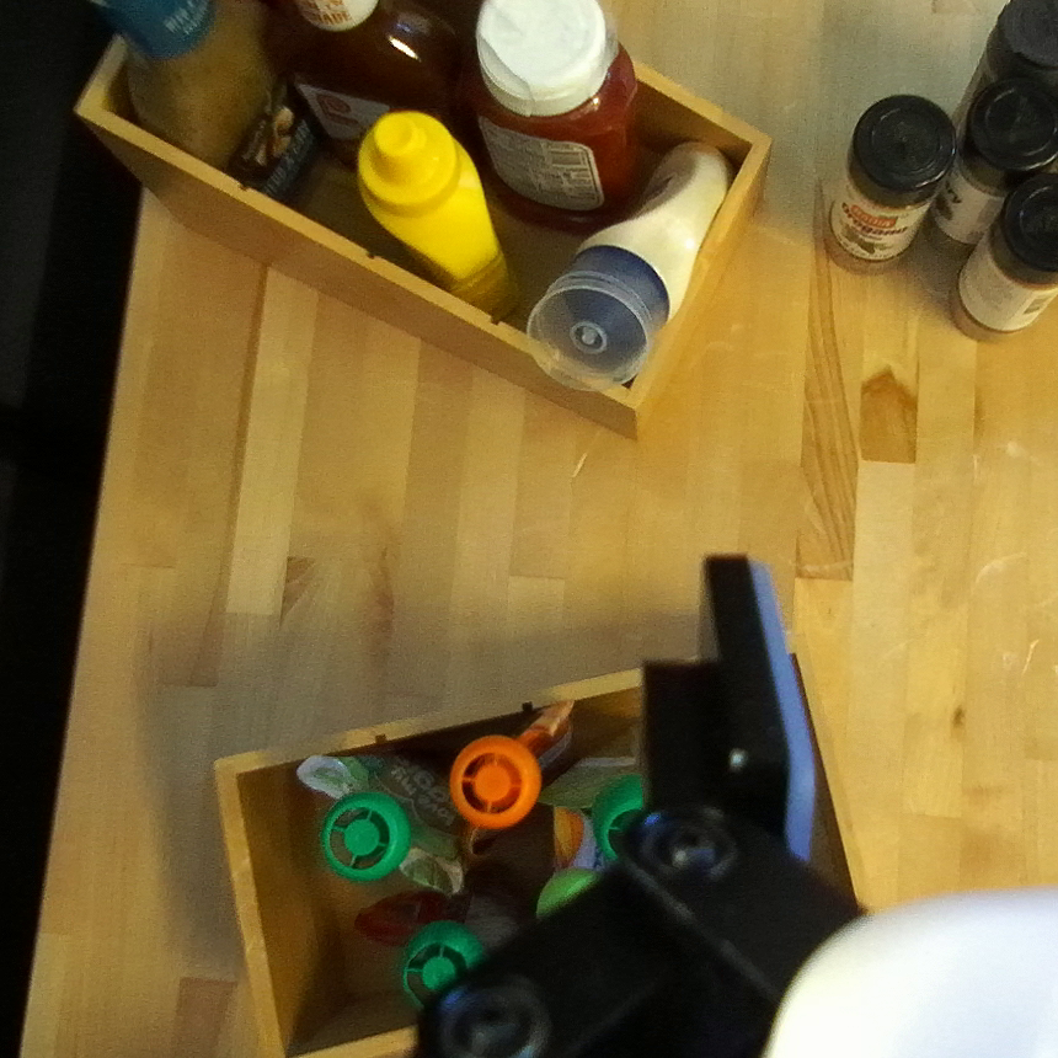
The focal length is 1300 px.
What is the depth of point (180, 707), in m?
0.640
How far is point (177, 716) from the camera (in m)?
0.640
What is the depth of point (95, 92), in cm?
55.2
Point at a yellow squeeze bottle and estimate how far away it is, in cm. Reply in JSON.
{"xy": [423, 193], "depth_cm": 52.2}
